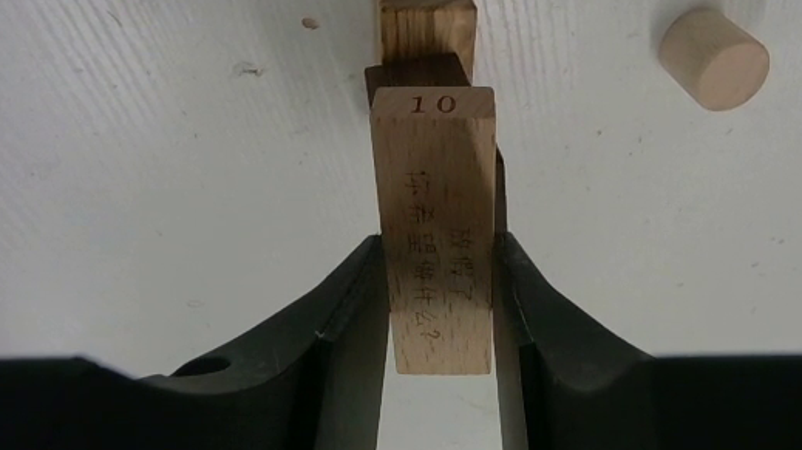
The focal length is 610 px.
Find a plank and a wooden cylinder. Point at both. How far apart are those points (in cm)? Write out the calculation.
Plank: at (431, 132), depth ≈ 12.3 cm
Wooden cylinder: at (710, 54), depth ≈ 21.3 cm
Difference in the image plane ≈ 9.8 cm
Depth difference = 21.3 − 12.3 = 9.0 cm
Total distance = √(difference in the image plane² + depth difference²) = √(9.8² + 9.0²) = 13.3 cm
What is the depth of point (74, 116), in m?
0.210
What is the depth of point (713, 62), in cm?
21.2
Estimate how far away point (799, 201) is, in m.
0.313
